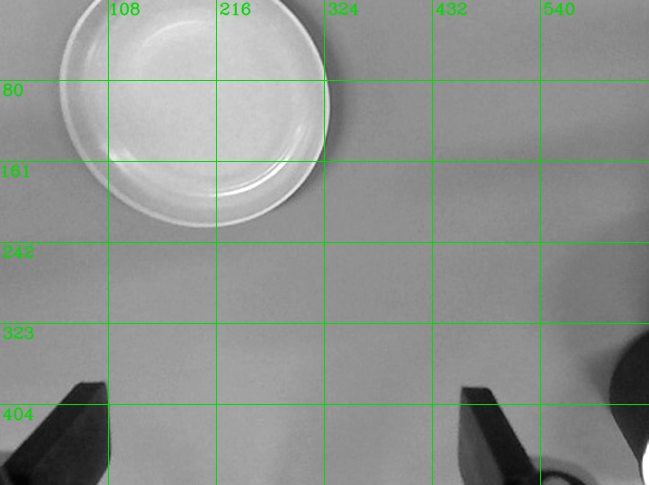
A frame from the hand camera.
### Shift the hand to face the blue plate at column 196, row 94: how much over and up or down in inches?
Left: 3.4 in / up: 3.7 in

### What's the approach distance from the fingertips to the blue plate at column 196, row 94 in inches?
12.0 in

